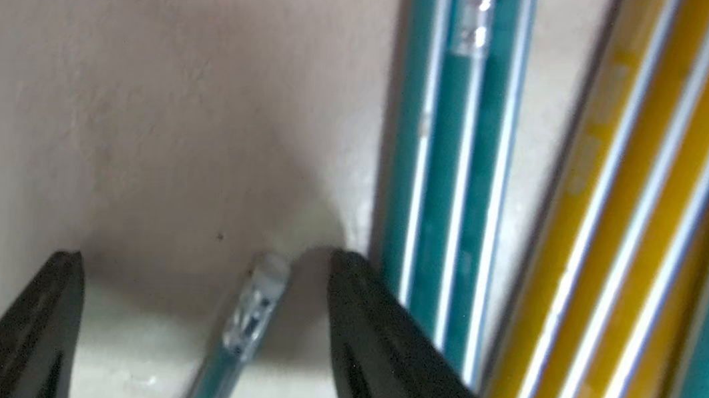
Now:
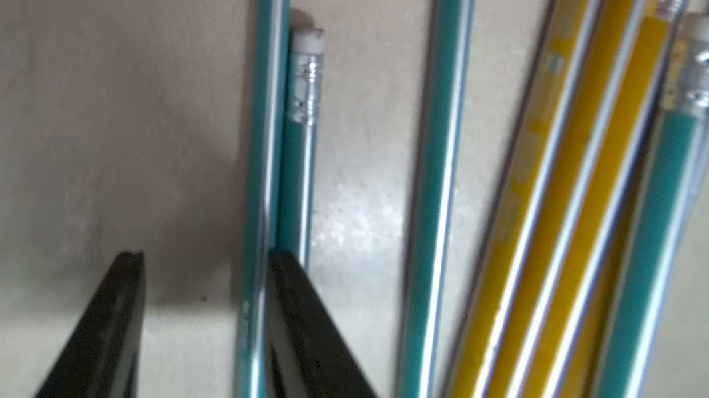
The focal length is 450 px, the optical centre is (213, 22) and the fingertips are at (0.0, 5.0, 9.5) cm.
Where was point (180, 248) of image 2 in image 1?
[196, 178]
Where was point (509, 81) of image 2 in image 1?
[590, 4]
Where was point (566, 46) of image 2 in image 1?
out of view
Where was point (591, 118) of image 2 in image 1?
[695, 47]
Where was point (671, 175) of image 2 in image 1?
out of view
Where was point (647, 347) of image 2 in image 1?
out of view
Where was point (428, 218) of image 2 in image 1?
[485, 161]
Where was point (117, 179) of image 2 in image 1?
[128, 98]
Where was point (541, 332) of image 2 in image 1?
[616, 302]
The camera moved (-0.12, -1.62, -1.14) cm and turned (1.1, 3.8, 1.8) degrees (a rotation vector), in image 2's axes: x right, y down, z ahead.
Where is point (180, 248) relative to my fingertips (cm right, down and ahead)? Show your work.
Same point in image 1: (196, 178)
Lens distortion: small, but non-square pixels can throw off triangulation
Depth ≈ 10.4 cm
Right of the camera ≈ -0.8 cm
Down from the camera ≈ 4.9 cm
Offset = (right, down, depth) − fingertips = (-0.8, 4.9, 10.4) − (0.0, 5.0, 9.5) = (-0.8, -0.1, 0.9) cm
Between the fingers? maybe
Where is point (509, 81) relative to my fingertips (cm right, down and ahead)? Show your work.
Same point in image 1: (590, 4)
Lens distortion: small
With the camera's turn undone = (590, 4) rotated by (-1.1, -3.8, -1.8) degrees = (541, 3)
Disparity in y = 3 − 81 = -78 px
Pixels from centre = 3 − 22 = -19 px
Depth = (focal length × move down − pixels from centre × move ahead) / disparity = (450 × (-1.62) − (-19) × (-1.14)) / (-78) = (-729 − 21.66) / (-78) = -750.66 / (-78) = 9.6 cm
Right of the camera = (x − centre x) × depth / focal length = (509 − 213) × 9.6 / 450 = 6.3 cm
Down from the camera = (y − centre y) × depth / focal length = (81 − 22) × 9.6 / 450 = 1.3 cm
Offset = (right, down, depth) − fingertips = (6.3, 1.3, 9.6) − (0.0, 5.0, 9.5) = (6.3, -3.7, 0.1) cm
Between the fingers? no
